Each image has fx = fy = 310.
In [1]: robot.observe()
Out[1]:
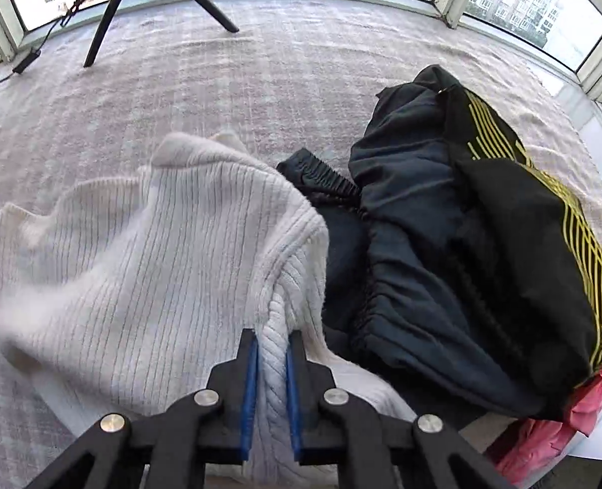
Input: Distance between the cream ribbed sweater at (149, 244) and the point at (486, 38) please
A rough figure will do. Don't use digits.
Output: six hundred sixty-three millimetres
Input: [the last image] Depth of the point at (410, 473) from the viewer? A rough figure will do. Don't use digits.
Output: fifty-seven millimetres
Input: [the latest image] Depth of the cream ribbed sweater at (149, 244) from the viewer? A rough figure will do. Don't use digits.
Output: one hundred fifty millimetres
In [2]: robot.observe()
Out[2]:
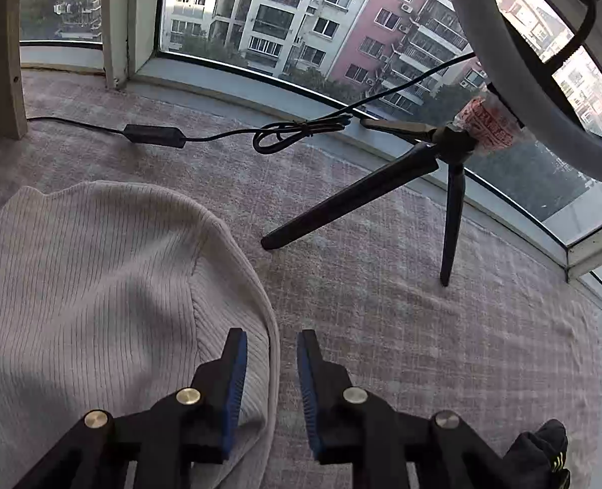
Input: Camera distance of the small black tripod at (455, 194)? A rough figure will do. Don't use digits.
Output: two hundred thirty-seven millimetres
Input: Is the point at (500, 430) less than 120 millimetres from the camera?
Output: no
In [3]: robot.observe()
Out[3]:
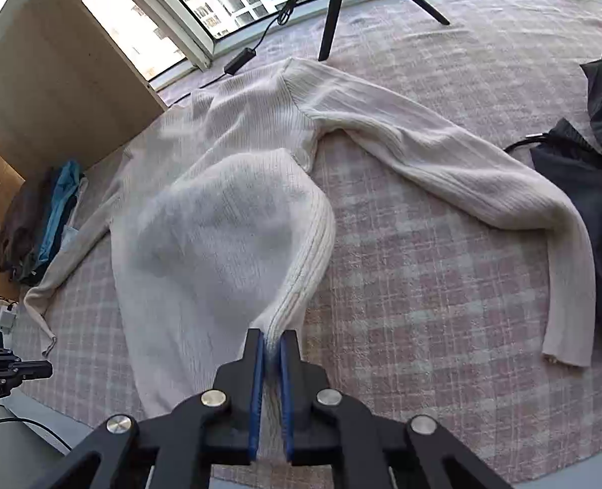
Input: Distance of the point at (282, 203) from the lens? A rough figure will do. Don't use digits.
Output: two hundred five millimetres
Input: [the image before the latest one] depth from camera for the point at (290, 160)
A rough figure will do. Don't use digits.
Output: three hundred twenty-seven millimetres
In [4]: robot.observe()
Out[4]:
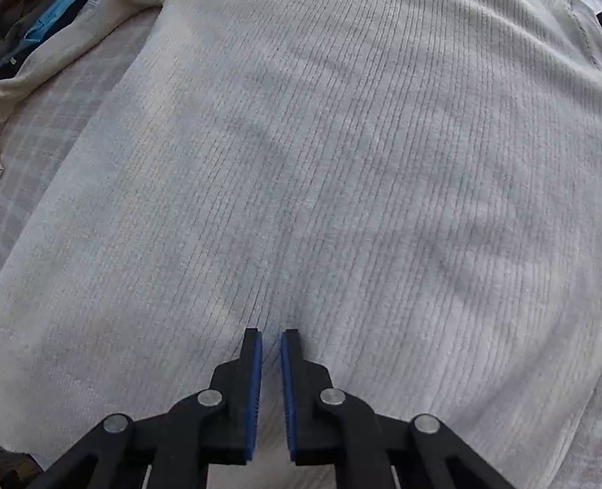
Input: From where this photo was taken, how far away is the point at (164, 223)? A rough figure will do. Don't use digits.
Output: one hundred forty-nine millimetres
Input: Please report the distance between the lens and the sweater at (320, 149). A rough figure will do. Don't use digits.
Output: one hundred thirty-nine millimetres
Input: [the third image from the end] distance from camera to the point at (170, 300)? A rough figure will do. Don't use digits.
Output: two hundred twelve millimetres
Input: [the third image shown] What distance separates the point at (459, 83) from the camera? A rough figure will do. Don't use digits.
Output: three hundred five millimetres
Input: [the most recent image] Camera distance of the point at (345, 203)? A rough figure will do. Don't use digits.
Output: one hundred thirty-two millimetres
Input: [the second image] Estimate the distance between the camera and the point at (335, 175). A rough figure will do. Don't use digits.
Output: three hundred forty-two millimetres
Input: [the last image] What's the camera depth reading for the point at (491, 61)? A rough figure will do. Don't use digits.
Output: one hundred forty-five millimetres
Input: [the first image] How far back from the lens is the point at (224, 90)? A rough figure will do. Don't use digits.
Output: two hundred fifty-five millimetres
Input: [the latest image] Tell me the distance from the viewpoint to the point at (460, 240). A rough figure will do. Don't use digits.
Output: one hundred twenty-four millimetres
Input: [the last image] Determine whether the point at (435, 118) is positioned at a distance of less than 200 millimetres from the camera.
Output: yes
